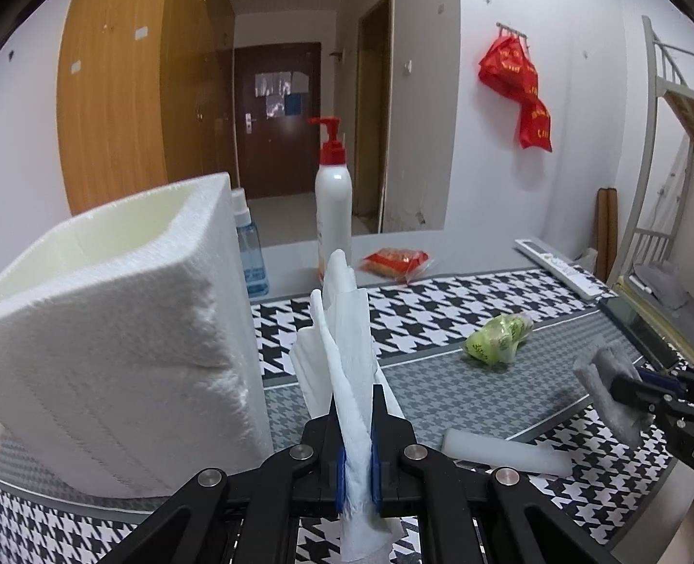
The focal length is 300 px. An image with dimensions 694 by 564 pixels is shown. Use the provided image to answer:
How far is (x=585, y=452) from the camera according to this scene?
0.155m

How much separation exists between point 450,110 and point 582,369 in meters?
1.376

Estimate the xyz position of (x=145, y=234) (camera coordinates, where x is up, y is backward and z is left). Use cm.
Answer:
(4.3, -20.0, 16.3)

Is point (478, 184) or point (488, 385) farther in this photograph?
point (478, 184)

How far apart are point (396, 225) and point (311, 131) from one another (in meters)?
2.183

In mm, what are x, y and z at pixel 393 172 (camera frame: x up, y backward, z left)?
(754, -1920, -310)

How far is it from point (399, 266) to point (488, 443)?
245 mm

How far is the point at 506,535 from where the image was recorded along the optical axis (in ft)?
0.136

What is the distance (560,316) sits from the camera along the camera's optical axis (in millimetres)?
316

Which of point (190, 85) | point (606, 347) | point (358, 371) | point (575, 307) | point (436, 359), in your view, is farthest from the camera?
point (190, 85)

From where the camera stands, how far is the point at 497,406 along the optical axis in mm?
209

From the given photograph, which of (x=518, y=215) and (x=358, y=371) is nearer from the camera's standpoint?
(x=358, y=371)

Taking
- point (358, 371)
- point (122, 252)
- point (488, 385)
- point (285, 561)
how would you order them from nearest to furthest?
1. point (285, 561)
2. point (358, 371)
3. point (122, 252)
4. point (488, 385)

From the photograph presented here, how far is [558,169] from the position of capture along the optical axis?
4.470ft

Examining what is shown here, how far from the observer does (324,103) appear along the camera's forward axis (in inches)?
126.77

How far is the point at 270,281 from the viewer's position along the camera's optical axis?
0.383 meters

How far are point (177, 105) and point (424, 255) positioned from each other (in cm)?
146.6

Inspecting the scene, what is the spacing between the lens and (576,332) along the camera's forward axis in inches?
11.36

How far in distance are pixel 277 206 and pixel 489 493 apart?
11.377 ft

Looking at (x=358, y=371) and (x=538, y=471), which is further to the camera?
(x=538, y=471)

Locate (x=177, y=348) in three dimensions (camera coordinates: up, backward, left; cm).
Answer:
(-2.1, -8.9, 5.9)

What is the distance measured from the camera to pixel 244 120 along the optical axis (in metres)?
3.088

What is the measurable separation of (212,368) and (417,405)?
0.557 feet
